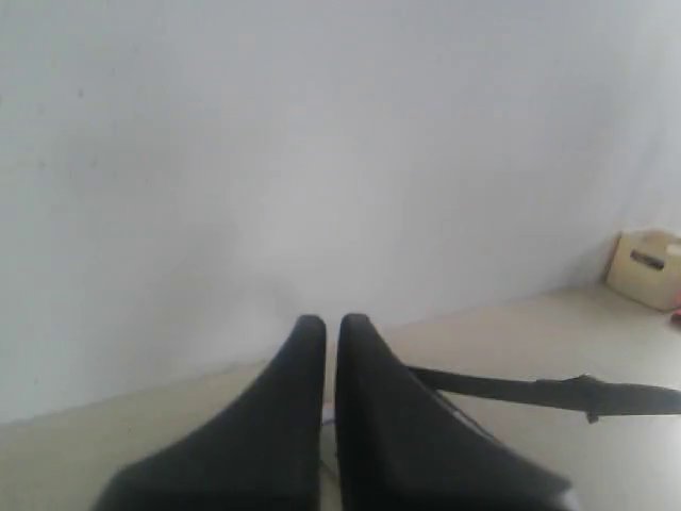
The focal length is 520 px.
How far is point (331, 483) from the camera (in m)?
0.537
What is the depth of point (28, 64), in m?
0.419
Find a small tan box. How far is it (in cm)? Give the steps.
Pixel: (647, 268)
Edge pixels: (642, 230), (642, 305)
Size in the image = 305 - 230 = 75 px
Actual size: about 14.5 cm
Distance = focal length * actual size / size in the image = 520 * 14.5 / 75 = 100.5 cm
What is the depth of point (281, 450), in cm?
6.2
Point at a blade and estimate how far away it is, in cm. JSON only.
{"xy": [510, 385], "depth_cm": 58.7}
